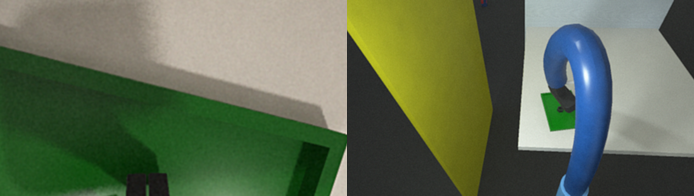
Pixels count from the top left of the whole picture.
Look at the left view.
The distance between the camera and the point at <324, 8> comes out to 5 inches.
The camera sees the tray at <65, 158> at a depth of 4 inches.
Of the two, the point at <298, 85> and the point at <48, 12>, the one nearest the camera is the point at <48, 12>.
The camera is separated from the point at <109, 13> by 4 inches.
